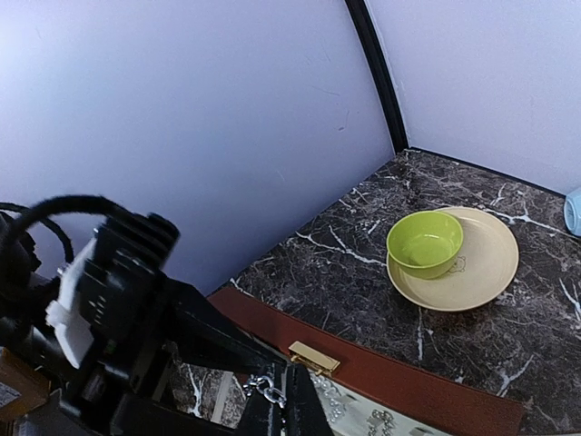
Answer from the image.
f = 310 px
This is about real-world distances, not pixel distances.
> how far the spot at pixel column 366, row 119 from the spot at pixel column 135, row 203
About 53.6 cm
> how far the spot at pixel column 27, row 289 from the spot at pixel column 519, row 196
About 64.6 cm
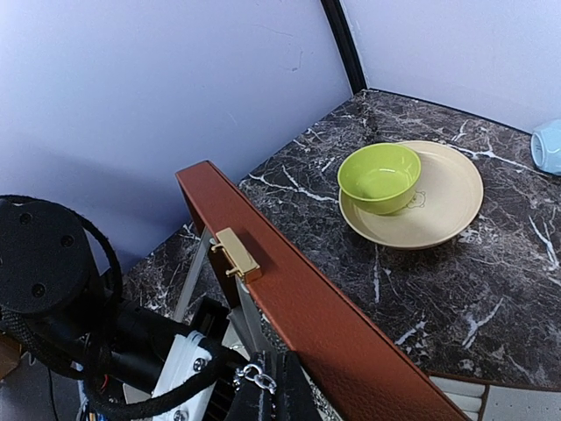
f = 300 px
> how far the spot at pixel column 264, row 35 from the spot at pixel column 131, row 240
About 49.5 cm
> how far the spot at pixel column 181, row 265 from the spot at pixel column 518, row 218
About 50.8 cm
